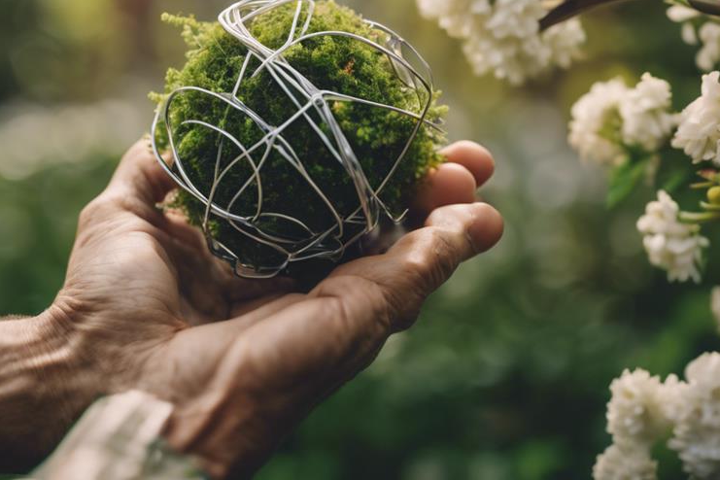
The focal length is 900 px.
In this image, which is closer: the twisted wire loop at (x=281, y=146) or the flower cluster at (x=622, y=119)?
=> It looks like the twisted wire loop is nearer.
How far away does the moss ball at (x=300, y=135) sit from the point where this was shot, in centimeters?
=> Close to 33.1 cm.
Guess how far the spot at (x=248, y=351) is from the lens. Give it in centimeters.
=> Looks like 32.5 cm.
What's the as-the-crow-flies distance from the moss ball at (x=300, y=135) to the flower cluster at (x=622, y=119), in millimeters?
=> Straight line: 157 mm.
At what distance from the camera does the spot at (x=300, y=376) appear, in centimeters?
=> It's roughly 32.1 cm from the lens.
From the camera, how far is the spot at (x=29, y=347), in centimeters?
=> 37.3 cm, roughly.
